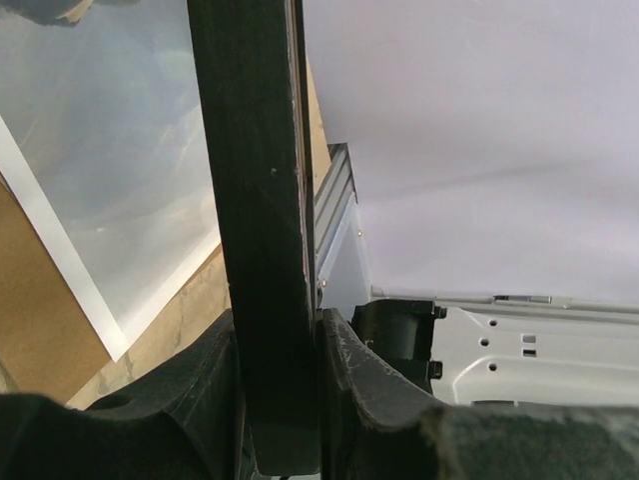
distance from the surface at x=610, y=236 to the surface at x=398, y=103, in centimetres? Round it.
33 centimetres
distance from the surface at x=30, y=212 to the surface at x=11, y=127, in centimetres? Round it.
3 centimetres
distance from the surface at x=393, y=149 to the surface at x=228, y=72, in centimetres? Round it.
51 centimetres
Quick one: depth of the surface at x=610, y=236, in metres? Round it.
0.57 metres
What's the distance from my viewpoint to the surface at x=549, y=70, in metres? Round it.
0.45 metres
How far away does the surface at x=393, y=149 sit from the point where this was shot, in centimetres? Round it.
57 centimetres
